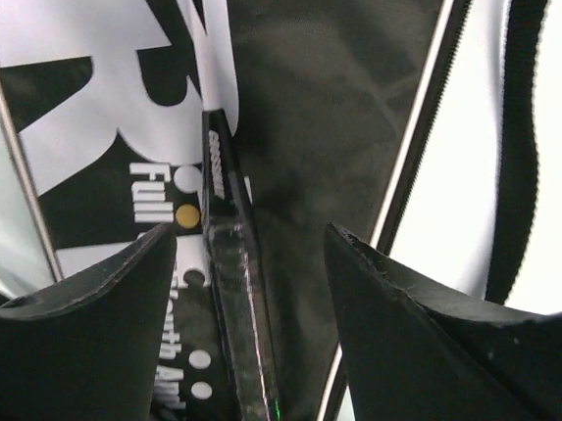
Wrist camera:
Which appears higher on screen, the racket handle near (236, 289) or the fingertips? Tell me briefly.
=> The fingertips are higher in the photo.
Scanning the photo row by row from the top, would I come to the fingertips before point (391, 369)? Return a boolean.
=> True.
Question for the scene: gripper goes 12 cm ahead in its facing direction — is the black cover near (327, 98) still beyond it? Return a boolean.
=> false
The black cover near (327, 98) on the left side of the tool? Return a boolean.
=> false
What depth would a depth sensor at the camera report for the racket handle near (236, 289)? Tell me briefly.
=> The racket handle near (236, 289) appears at a camera distance of 17.8 cm.
